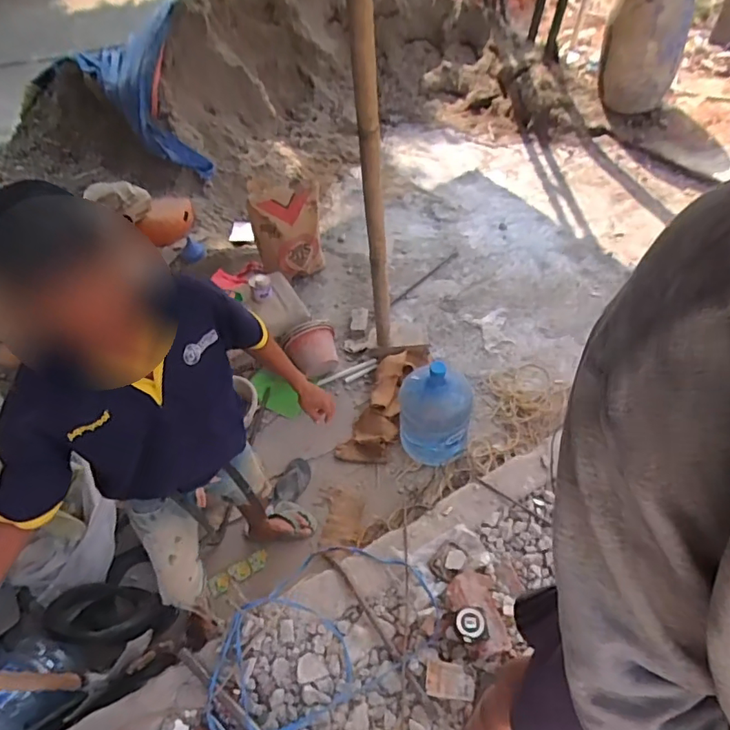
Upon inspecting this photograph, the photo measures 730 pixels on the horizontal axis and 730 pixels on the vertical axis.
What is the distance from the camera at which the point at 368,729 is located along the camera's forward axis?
3.598 ft

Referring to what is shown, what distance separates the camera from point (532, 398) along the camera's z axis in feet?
6.609

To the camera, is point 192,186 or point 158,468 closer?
point 158,468

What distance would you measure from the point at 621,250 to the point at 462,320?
2.944 feet

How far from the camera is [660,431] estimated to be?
0.184m

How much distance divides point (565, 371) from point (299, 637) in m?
1.437

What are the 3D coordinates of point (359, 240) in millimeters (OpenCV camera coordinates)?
(-29, -662, 2751)

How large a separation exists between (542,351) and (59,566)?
6.318 ft

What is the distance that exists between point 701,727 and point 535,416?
173.2 centimetres

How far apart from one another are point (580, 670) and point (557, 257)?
246.0cm

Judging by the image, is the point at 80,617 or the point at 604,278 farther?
the point at 604,278

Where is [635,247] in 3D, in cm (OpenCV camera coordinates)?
(129.8, -56.3, 247.6)

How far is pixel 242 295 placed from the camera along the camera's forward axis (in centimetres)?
213.0

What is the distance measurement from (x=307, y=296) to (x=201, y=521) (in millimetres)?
1407

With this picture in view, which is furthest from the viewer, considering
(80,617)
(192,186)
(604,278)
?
(192,186)

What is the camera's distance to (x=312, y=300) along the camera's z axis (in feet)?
7.961

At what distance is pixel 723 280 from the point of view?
5.96 inches

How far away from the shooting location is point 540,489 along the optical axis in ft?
4.557

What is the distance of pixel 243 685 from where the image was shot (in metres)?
1.173

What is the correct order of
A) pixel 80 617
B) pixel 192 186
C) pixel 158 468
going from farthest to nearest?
pixel 192 186 → pixel 80 617 → pixel 158 468

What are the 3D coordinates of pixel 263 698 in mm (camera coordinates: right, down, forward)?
(-228, 752, 1161)

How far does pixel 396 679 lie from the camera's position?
1.140 meters

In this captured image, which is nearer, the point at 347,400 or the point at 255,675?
the point at 255,675
